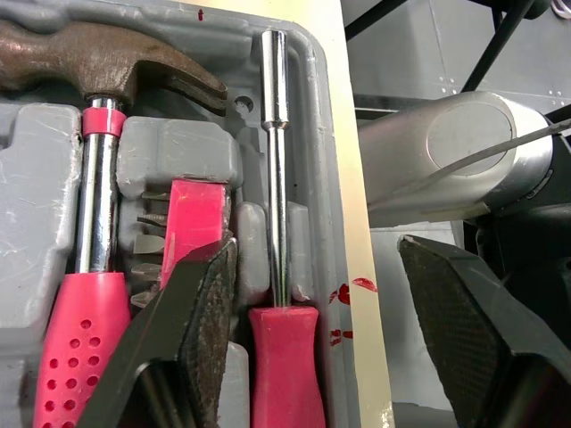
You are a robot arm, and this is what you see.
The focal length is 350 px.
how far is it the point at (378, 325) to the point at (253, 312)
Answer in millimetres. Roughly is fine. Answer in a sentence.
Between the point at (378, 325) and the point at (253, 312), the distance is 49 millimetres.

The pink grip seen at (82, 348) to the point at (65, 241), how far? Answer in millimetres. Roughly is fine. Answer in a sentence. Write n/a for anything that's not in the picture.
The real-world distance between the pink grip seen at (82, 348) and the point at (65, 241) is approximately 29 millimetres.

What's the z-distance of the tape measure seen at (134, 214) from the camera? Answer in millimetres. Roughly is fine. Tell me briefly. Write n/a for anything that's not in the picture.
n/a

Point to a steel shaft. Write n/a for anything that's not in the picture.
(277, 160)

